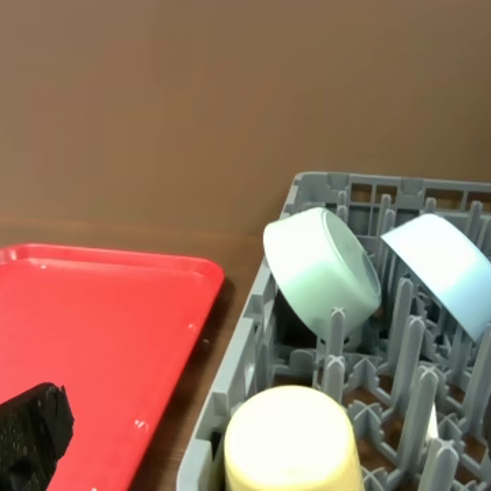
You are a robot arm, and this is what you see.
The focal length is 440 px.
Can you tell me how I should move the hand, sideways, vertically and forward or back, to get to the yellow cup? Answer: Shift 0.6 centimetres to the right, 8.1 centimetres down and 6.5 centimetres forward.
